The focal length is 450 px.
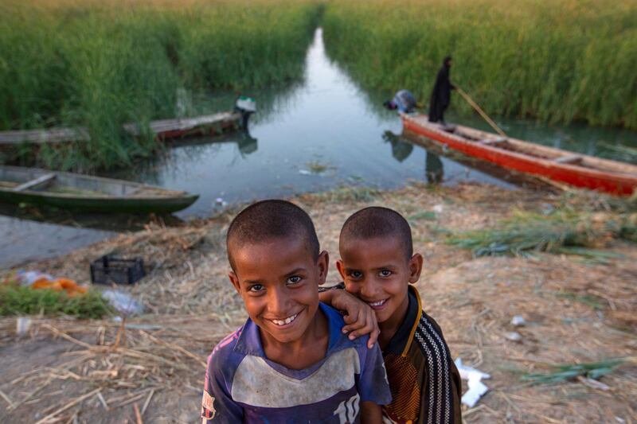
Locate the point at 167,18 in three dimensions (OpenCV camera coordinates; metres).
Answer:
(-5.67, -7.28, 17.03)

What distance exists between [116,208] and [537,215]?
6093 millimetres

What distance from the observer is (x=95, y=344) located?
122 inches

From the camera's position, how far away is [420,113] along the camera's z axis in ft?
39.7

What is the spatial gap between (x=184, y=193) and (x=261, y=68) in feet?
30.4

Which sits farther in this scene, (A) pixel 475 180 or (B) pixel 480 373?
(A) pixel 475 180

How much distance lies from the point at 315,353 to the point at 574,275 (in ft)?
12.0

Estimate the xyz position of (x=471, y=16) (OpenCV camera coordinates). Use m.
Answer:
(5.44, -6.95, 16.06)

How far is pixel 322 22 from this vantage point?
33.2m

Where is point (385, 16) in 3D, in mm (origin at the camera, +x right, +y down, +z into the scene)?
(2843, -8277, 19141)

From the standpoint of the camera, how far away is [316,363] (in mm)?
1226

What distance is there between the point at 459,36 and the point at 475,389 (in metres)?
11.9

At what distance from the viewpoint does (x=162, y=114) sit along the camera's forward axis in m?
11.0

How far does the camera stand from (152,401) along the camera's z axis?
2625mm

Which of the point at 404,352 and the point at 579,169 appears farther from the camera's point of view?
the point at 579,169

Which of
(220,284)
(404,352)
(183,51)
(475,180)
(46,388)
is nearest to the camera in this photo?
(404,352)

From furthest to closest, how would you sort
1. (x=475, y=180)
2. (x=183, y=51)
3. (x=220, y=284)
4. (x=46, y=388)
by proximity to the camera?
(x=183, y=51), (x=475, y=180), (x=220, y=284), (x=46, y=388)

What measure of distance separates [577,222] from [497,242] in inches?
44.1

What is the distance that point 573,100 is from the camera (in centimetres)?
1041

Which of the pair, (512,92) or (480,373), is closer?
(480,373)

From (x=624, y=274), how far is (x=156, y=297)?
14.7 ft

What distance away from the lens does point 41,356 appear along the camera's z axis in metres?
2.96

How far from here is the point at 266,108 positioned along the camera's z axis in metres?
13.7
